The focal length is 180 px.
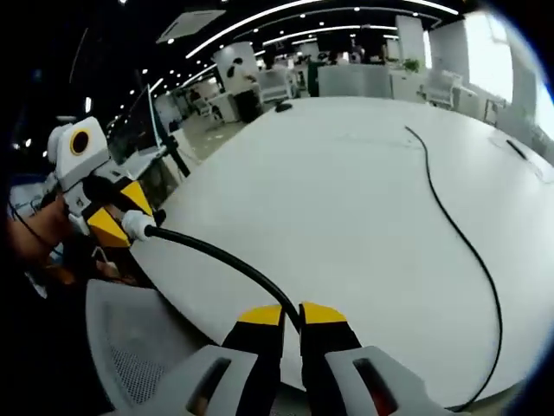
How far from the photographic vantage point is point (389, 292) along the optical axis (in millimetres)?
202

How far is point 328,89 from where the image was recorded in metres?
0.93

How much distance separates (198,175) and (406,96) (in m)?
3.56

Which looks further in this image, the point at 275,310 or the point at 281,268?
the point at 281,268

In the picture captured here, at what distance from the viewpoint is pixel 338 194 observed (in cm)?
35.1

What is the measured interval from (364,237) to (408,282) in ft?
0.33

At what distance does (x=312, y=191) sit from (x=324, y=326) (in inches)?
12.72

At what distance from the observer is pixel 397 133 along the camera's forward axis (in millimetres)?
472

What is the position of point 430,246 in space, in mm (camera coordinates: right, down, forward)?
(230, 50, 220)

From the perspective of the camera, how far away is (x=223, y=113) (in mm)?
3548

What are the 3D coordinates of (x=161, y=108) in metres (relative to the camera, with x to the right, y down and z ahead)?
(-3.419, -2.937, 3.566)

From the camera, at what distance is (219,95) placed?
3.41 metres

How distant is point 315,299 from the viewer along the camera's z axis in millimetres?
227

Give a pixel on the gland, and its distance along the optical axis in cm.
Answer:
[135,225], 9.5 cm

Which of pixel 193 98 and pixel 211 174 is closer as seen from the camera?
pixel 211 174

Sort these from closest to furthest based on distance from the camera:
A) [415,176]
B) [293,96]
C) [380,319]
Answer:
[380,319] → [415,176] → [293,96]

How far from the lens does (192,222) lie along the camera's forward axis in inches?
16.26

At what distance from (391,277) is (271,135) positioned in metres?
0.62

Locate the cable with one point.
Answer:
[216,256]
